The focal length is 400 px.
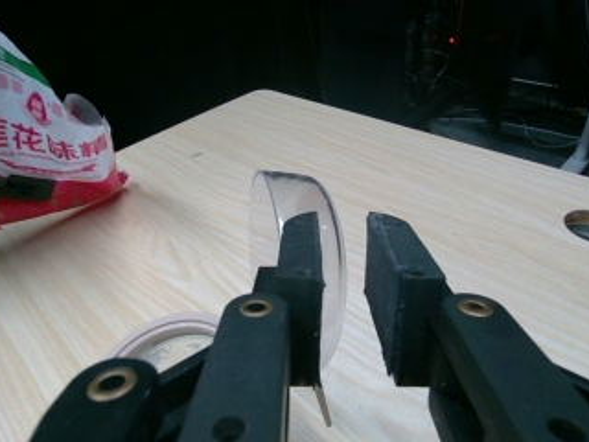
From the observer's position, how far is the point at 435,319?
0.074 m

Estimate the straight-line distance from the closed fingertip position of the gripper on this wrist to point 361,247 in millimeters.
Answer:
261

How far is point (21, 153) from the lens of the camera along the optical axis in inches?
13.60

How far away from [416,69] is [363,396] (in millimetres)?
1723

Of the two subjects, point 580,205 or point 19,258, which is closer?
point 580,205

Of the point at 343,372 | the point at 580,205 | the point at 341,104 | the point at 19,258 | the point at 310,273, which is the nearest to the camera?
the point at 310,273

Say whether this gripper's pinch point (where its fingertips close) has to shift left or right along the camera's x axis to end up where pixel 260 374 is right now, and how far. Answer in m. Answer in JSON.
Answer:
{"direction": "left", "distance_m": 0.018}

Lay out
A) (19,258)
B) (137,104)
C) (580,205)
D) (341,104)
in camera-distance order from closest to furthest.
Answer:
(580,205)
(19,258)
(137,104)
(341,104)

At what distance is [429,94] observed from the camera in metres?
1.863

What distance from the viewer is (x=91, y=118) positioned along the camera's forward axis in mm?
369

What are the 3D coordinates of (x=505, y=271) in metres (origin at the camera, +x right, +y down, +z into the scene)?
(0.177, 0.042, 0.327)

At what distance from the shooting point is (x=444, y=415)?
68 mm

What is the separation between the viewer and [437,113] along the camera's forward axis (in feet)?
6.103

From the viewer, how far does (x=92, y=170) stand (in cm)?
39.1

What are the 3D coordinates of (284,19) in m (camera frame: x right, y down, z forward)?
(-0.036, -0.749, 1.482)

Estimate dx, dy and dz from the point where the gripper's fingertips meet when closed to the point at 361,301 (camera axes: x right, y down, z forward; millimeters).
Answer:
(41, 58, 208)

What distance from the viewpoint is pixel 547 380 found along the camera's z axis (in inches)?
2.05

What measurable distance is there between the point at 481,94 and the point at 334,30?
701 mm

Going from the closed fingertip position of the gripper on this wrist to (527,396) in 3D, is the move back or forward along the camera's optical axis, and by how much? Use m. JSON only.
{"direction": "back", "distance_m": 0.062}

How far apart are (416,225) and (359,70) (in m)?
1.327

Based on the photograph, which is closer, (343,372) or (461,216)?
(343,372)

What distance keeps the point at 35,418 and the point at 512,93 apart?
7.216 ft

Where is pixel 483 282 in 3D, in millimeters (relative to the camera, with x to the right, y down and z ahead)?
(154, 50, 321)

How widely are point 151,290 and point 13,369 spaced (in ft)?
0.365

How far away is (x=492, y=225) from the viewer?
0.373 m

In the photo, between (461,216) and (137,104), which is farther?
(137,104)

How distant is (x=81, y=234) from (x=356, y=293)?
0.978 ft
